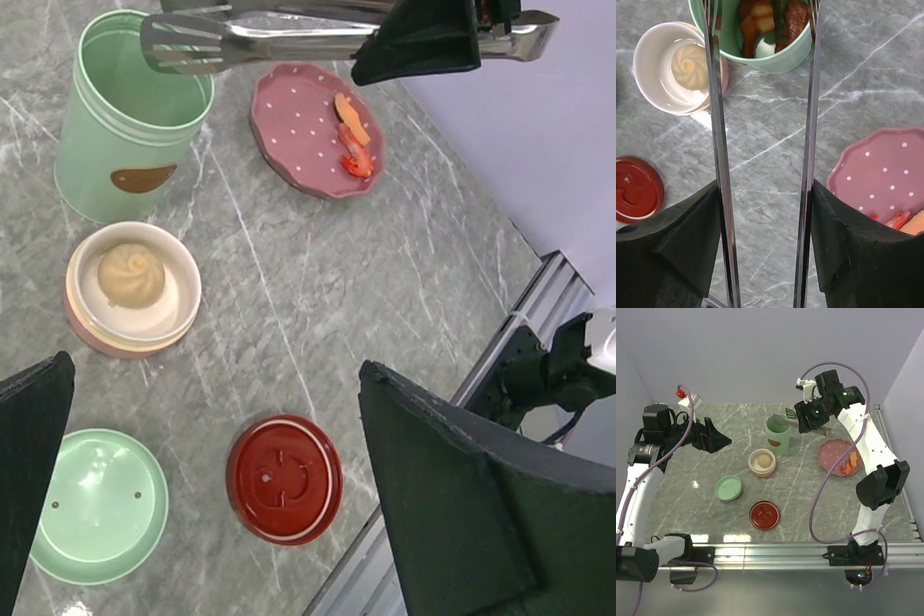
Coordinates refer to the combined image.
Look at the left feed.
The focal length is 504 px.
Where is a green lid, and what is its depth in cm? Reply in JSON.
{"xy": [98, 507], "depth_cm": 39.9}
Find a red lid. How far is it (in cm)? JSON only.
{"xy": [286, 479], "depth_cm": 47.8}
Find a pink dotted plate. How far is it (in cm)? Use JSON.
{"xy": [294, 122], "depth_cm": 62.8}
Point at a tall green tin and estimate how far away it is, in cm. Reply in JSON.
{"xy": [131, 122], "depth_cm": 35.3}
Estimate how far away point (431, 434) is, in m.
0.095
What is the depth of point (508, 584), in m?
0.070
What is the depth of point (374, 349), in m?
0.580
